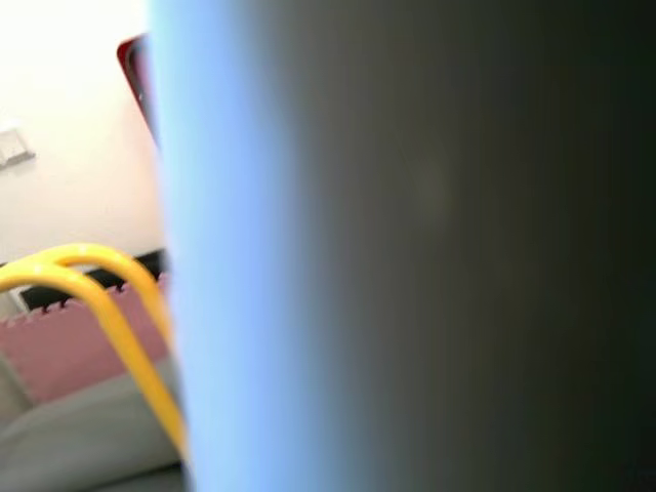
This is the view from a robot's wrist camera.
Is point [537, 43] farther from the camera than point [498, 382], or is it the other way around? -> point [537, 43]
Give me the range from the camera to point [474, 152]. Give it in centimetres. Leave out the unit. -> 10.0
Give the 3D distance separating point [398, 93] and point [537, 43]. Give it in centimetres. Leave out the unit. -> 3.7
